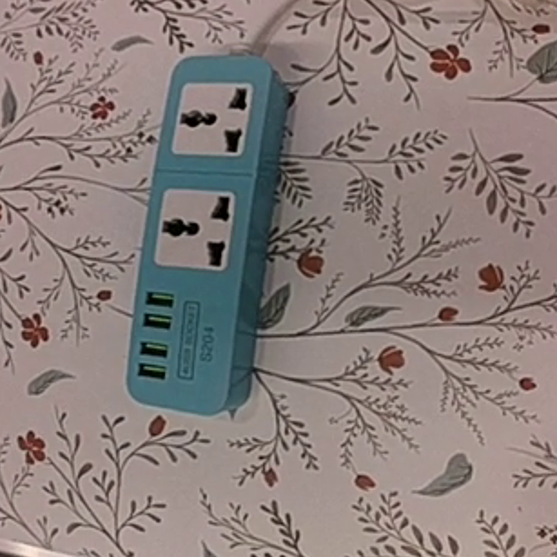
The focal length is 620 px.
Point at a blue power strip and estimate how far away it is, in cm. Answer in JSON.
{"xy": [216, 171], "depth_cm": 25.6}
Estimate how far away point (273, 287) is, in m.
0.283
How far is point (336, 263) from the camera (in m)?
0.279
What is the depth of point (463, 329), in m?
0.270
